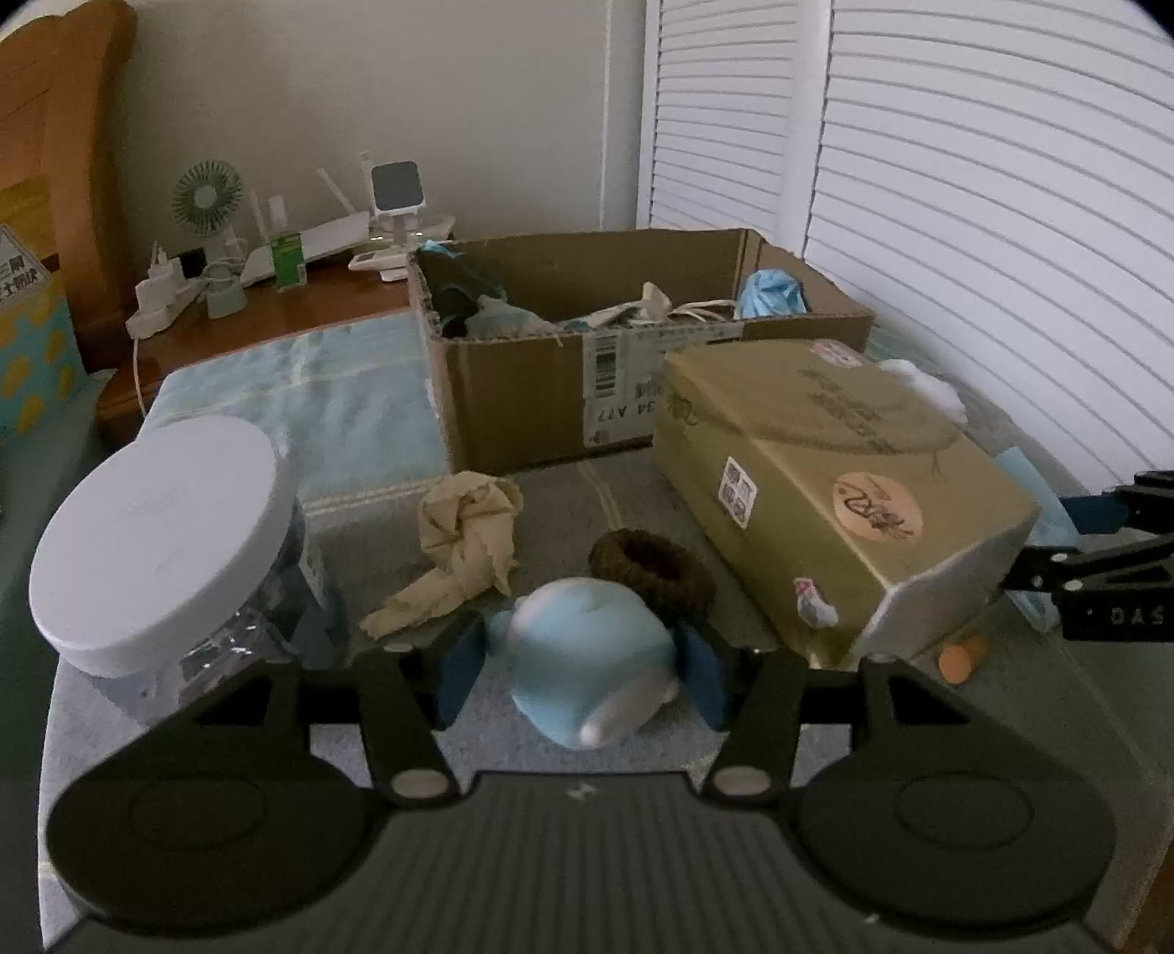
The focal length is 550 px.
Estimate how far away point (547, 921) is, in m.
0.039
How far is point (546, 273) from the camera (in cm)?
31.5
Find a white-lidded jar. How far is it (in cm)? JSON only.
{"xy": [177, 568], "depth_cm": 10.8}
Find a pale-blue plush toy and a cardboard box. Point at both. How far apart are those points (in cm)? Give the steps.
Pale-blue plush toy: at (593, 660), depth ≈ 11.8 cm
Cardboard box: at (866, 525), depth ≈ 13.5 cm
Offset across the image ≈ 8.0 cm
Depth offset = 13.5 − 11.8 = 1.7 cm
Total distance = √(offset across the image² + depth offset²) = √(8.0² + 1.7²) = 8.2 cm
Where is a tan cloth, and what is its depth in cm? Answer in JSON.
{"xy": [467, 514], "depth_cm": 18.1}
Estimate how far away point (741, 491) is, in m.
0.178
